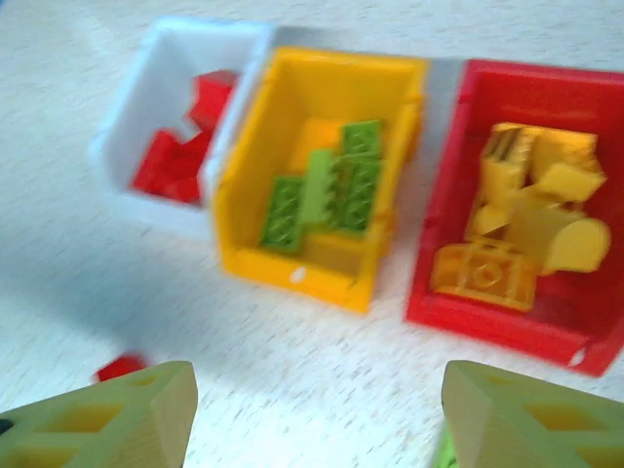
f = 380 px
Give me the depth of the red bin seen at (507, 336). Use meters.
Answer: Around 0.237 m.
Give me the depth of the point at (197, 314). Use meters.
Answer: Around 0.327 m.
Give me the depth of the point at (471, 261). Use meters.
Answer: Around 0.250 m.
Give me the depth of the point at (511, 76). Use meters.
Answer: Around 0.250 m.
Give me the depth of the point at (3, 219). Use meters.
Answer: Around 0.412 m.
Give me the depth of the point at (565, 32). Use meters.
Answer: Around 0.338 m.
